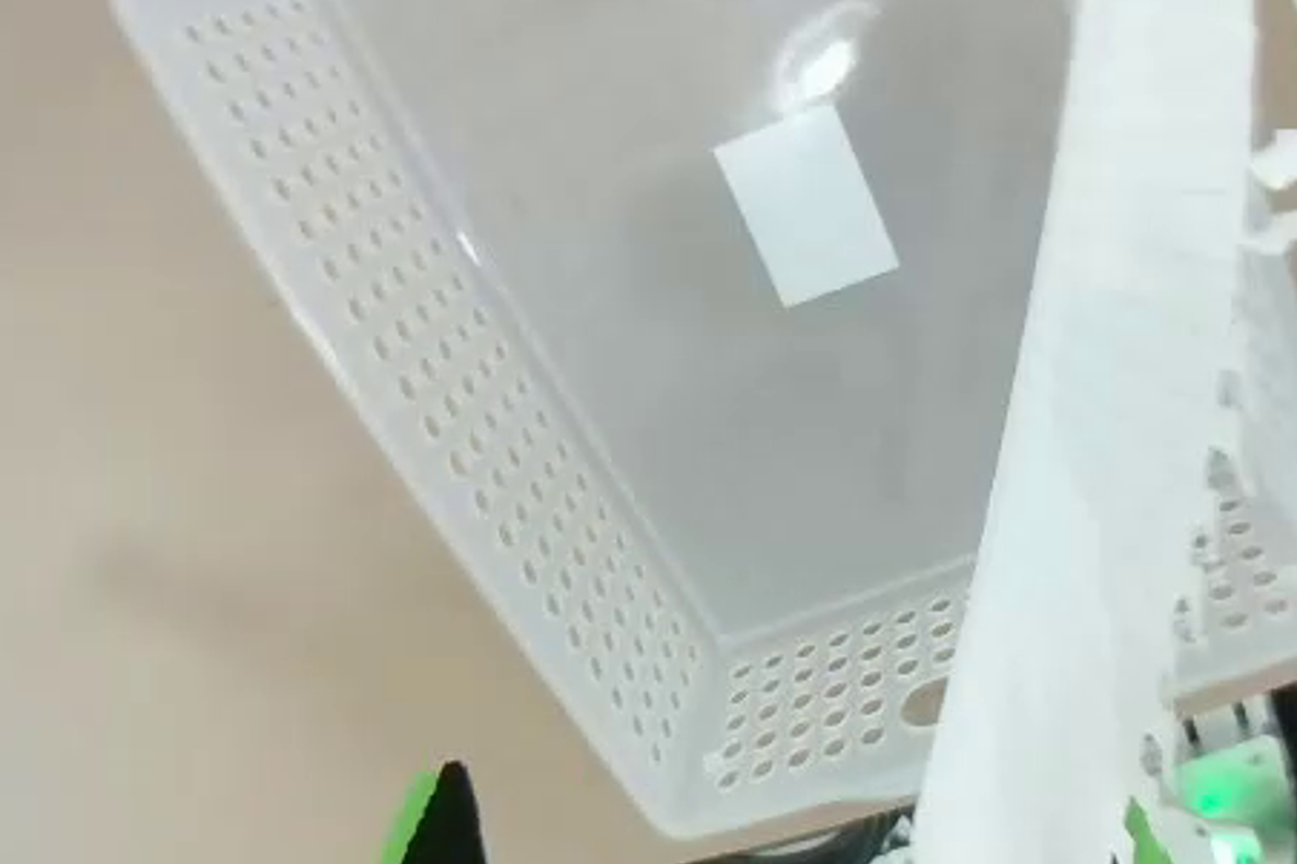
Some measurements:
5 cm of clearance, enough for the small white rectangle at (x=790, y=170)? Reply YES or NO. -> YES.
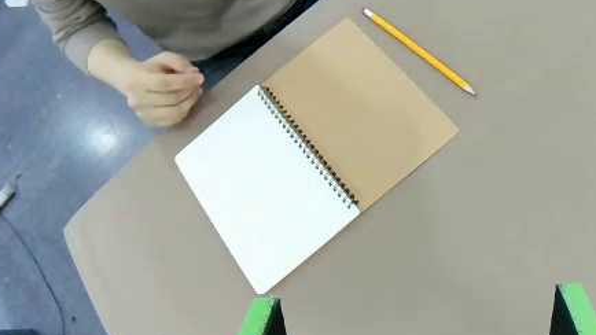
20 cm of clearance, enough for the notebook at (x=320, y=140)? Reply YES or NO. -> NO.
